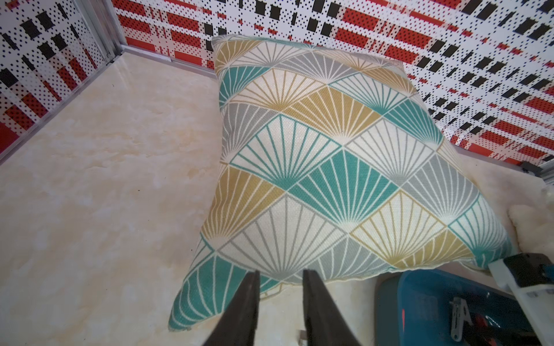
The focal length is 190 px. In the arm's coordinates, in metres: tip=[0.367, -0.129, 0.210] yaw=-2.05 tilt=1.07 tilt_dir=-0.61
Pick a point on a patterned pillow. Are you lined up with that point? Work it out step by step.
Patterned pillow: pixel (314, 164)
Going straight down, the gripper lands at: (244, 299)
Offset right in the image ~ 0.045 m
Offset up in the image ~ 0.100 m
Image right, in the arm's axes = (cos(yaw), sin(yaw)) = (cos(-2.05), sin(-2.05)) = (-0.461, -0.887)
Image up, in the arm's axes = (-sin(yaw), cos(yaw)) = (0.887, -0.461)
Move = offset right * image right + offset up * image up = 0.045 * (-0.461, -0.887) + 0.100 * (0.887, -0.461) = (0.068, -0.086) m
Goal = tip + move = (0.367, -0.129) + (0.068, -0.086) = (0.435, -0.215) m
Distance to move = sqrt(0.068**2 + (-0.086)**2) = 0.110 m
Lined up (within 0.02 m)? 0.110 >= 0.02, so no
